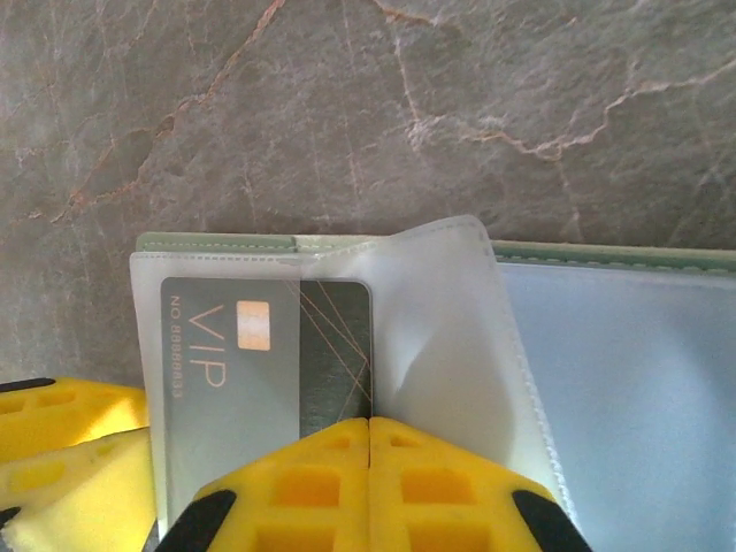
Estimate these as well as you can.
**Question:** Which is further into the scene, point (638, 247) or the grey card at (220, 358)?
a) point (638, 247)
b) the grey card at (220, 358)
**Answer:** b)

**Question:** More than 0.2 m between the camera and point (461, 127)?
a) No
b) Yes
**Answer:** a)

